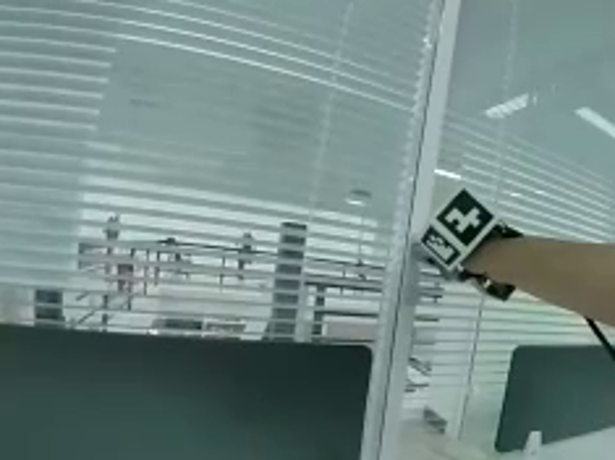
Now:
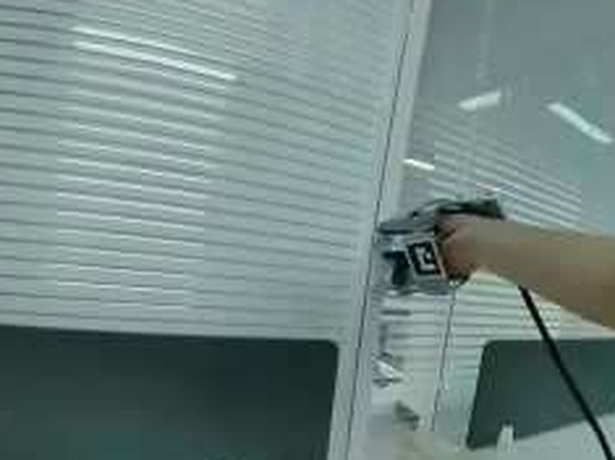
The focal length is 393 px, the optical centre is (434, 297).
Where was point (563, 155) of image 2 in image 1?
[591, 161]
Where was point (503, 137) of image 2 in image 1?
[530, 145]
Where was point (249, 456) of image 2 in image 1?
[285, 455]
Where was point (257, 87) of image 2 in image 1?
[290, 99]
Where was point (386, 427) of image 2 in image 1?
[412, 431]
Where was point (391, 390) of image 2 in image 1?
[418, 395]
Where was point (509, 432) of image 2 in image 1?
[536, 437]
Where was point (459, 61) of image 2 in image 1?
[486, 69]
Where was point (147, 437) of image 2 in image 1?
[184, 437]
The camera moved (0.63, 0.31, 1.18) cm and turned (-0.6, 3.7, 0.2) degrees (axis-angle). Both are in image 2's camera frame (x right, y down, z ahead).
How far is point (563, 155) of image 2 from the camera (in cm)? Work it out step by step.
Same point in image 1: (591, 161)
Lens distortion: too large to triangulate
Estimated depth: about 86.8 cm
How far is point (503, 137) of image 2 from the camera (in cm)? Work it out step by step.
Same point in image 1: (530, 145)
Lens distortion: too large to triangulate
Estimated depth: about 75.8 cm
